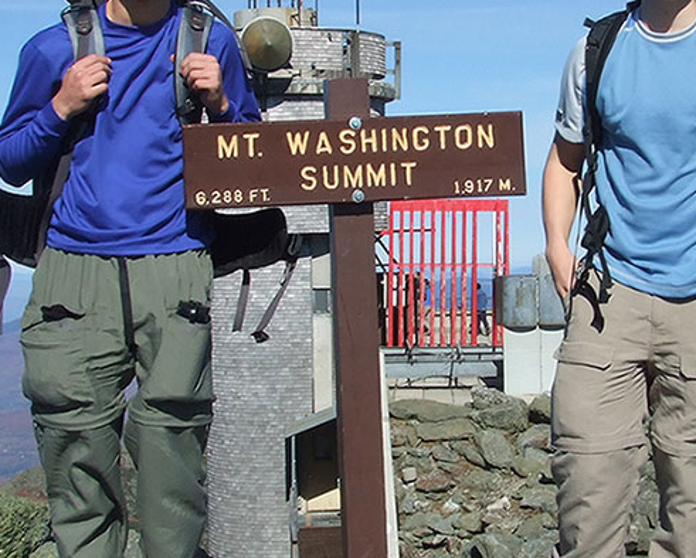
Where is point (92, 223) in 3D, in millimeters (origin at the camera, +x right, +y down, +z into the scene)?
(-800, -176, 4692)

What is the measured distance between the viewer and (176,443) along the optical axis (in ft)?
15.3

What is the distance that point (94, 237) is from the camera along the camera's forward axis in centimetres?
468

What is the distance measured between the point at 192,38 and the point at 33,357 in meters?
1.11

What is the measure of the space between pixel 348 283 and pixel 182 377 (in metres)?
0.64

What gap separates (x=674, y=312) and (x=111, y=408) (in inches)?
69.7

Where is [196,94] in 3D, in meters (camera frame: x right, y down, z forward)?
(-0.48, -0.59, 4.73)

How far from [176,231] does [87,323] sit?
0.41 meters

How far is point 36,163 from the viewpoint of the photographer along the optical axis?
468 centimetres

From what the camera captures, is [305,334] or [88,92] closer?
[88,92]

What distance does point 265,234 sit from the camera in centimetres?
501

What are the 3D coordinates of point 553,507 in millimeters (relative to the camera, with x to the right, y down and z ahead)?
(2200, 2451, 15867)

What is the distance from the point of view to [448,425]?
1950 cm

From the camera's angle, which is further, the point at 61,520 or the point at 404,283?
the point at 404,283

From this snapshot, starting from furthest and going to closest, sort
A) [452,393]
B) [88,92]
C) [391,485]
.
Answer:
[452,393], [391,485], [88,92]

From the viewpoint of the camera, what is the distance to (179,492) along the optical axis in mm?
4678

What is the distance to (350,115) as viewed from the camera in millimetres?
4828

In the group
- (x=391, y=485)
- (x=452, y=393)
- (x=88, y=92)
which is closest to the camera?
(x=88, y=92)

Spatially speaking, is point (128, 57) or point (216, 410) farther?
point (216, 410)

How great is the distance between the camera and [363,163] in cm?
479

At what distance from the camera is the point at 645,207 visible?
458 centimetres

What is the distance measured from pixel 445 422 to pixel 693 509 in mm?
15083

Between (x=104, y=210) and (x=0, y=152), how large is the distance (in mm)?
374
